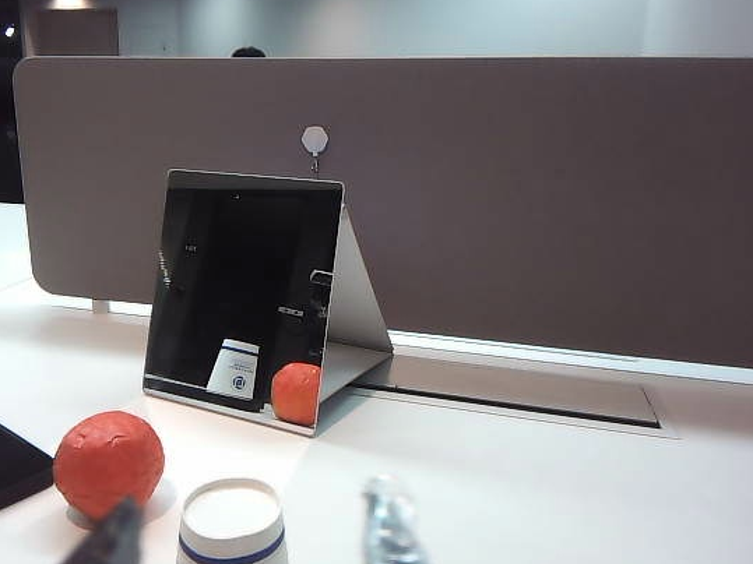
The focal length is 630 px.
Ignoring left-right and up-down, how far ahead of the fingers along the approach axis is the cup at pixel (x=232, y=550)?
About 12.9 centimetres.
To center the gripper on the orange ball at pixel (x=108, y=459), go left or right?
Left.
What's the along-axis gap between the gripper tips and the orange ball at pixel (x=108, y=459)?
About 23.2 centimetres.
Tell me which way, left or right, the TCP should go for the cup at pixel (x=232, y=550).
Left.
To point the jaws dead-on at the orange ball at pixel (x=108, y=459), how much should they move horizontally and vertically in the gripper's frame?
13.7 centimetres to the left; 26.2 centimetres down.
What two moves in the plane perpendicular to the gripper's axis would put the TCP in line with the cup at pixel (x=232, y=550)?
3.5 centimetres to the left; 20.6 centimetres down.
